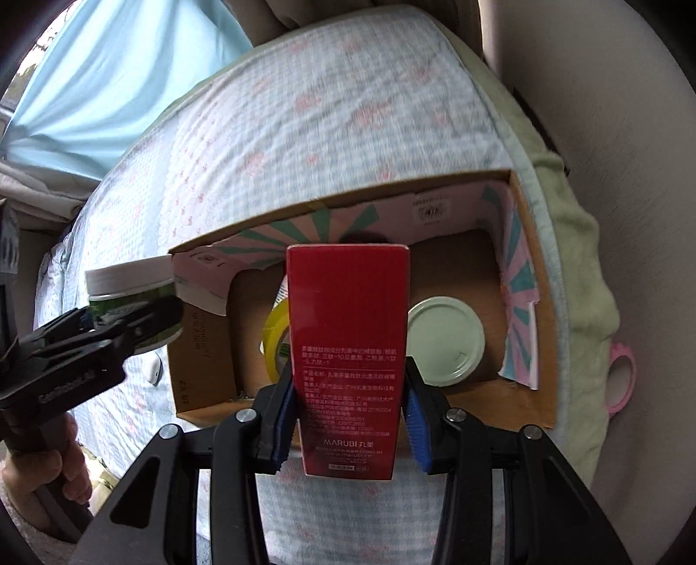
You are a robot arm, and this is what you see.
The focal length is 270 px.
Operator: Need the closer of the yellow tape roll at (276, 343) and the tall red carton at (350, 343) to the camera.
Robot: tall red carton
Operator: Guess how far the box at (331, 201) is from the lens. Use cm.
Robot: 17.3
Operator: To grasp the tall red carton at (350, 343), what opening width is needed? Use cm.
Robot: 3.9
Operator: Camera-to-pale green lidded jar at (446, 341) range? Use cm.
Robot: 18.5
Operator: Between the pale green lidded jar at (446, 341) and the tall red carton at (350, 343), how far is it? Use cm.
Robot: 12.3
